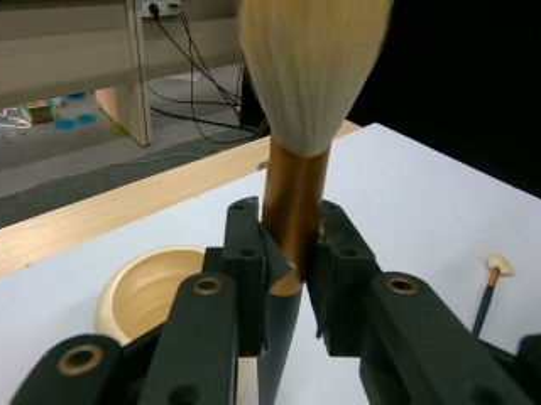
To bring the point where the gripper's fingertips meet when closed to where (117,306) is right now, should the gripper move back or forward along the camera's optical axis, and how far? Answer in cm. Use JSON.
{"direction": "forward", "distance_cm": 11.6}

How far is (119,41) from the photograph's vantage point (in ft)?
4.768

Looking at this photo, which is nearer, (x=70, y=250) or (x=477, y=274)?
(x=70, y=250)

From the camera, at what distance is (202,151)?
182.9 centimetres

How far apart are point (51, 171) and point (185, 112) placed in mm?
832

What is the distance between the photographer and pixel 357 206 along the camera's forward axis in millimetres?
484

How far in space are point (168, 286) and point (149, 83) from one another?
7.861 ft

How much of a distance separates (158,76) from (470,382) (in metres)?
1.786

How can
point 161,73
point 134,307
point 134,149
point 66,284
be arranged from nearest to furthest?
point 134,307, point 66,284, point 161,73, point 134,149

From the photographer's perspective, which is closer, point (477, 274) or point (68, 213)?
point (477, 274)

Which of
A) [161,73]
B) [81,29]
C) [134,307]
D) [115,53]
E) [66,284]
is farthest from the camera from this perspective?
[161,73]

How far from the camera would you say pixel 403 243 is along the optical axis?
0.437 metres

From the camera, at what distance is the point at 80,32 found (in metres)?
1.343

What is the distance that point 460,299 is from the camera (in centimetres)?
37.9

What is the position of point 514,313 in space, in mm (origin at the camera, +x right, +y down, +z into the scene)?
(241, 110, 373)

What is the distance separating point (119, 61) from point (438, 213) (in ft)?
4.776

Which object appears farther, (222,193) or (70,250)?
(222,193)

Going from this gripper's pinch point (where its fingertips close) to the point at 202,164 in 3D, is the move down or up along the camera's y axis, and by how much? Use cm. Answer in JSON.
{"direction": "up", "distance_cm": 6.6}

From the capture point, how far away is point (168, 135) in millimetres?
1912

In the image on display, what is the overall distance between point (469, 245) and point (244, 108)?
1353mm

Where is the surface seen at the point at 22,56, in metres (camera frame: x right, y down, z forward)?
(-0.890, -0.526, 1.265)

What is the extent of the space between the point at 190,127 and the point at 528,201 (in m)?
1.724

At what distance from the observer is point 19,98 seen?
133.4cm

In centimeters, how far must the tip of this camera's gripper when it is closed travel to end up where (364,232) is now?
35.0

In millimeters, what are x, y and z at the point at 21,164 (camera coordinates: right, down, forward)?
(-1121, -171, 1583)

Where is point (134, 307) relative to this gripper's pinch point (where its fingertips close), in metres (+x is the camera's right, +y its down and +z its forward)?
(-0.100, 0.067, 0.140)

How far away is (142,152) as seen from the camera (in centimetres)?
176.5
